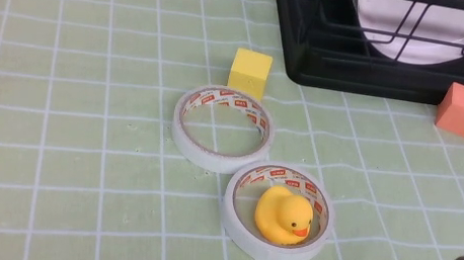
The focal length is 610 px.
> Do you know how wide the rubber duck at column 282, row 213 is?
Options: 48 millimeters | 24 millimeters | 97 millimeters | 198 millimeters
48 millimeters
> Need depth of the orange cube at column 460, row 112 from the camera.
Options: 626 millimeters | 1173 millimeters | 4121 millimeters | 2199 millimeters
626 millimeters
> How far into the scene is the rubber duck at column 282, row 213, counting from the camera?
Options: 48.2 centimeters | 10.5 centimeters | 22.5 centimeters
48.2 centimeters
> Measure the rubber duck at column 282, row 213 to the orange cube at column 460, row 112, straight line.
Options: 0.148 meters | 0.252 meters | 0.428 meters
0.252 meters
